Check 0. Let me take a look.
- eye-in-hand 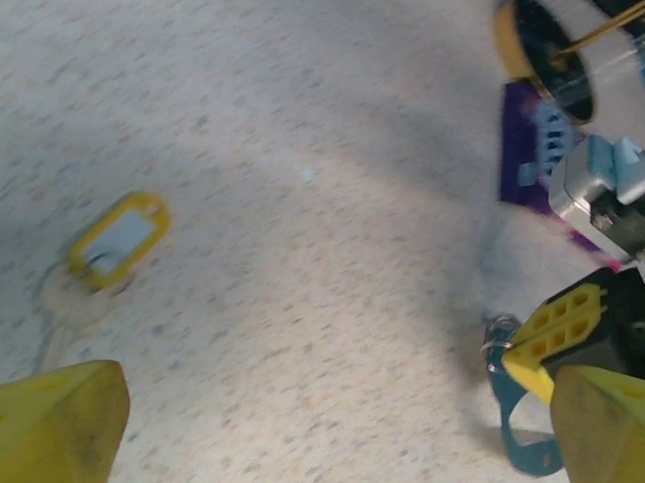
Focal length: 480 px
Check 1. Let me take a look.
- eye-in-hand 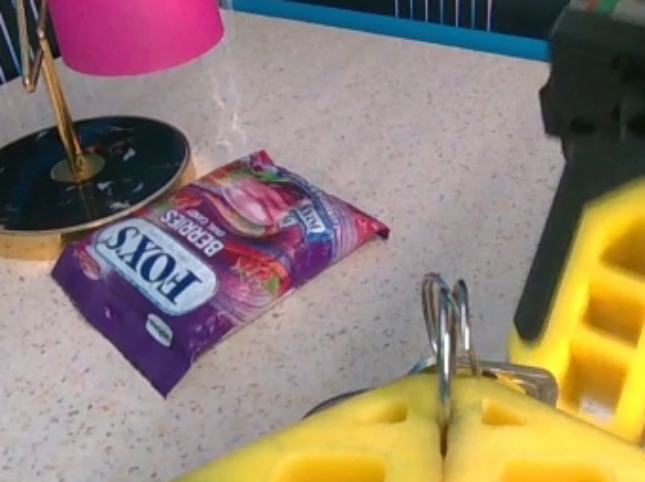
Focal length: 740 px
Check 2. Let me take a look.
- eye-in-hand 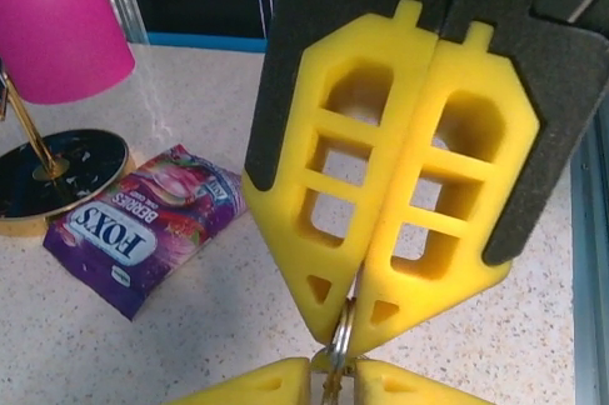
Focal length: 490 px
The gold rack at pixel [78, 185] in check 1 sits 499 mm from the camera.
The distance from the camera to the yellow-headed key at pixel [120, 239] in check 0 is 197 mm.
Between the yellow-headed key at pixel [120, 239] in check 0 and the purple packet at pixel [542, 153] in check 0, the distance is 340 mm.
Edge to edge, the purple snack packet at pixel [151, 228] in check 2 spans 152 mm.
